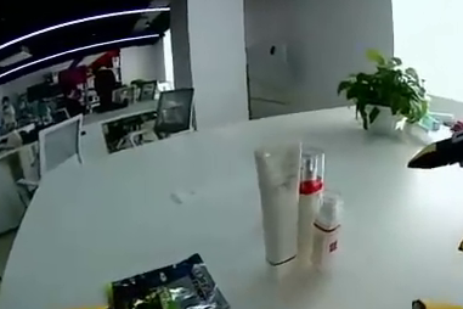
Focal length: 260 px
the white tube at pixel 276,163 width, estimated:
4 cm
